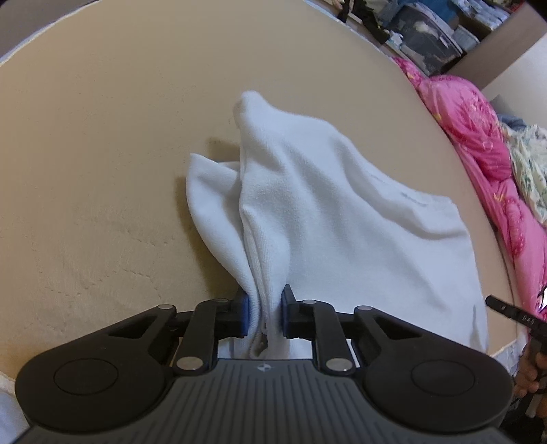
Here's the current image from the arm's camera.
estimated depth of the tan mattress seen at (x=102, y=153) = 0.148 m.
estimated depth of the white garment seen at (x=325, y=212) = 0.171 m.
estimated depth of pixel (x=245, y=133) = 0.161 m.
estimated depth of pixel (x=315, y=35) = 0.560 m.
